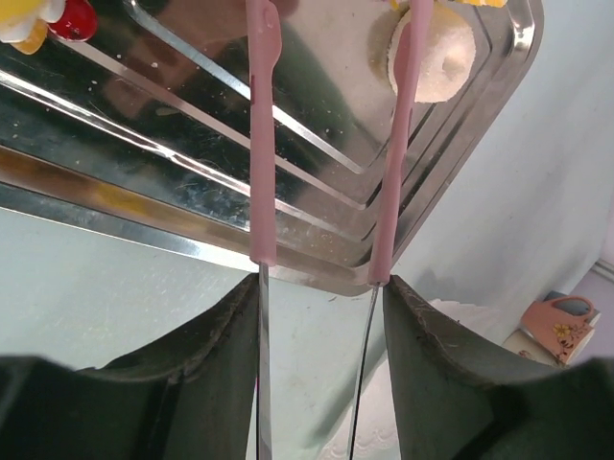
Q: From the camera's point of view, which is nearer: the spot at (11, 276) or the spot at (294, 434)?
A: spot at (11, 276)
Q: is the camera less than 0.07 m away from the spot at (247, 282)
Yes or no?
A: no
Q: Where along the depth axis is the spot at (355, 266), counting from the camera? Give it in m. No need to be exact. Number only.
A: 0.33
Q: Depth reading at the spot at (16, 55)? Give it in m. No need to be exact. Number only.
A: 0.15
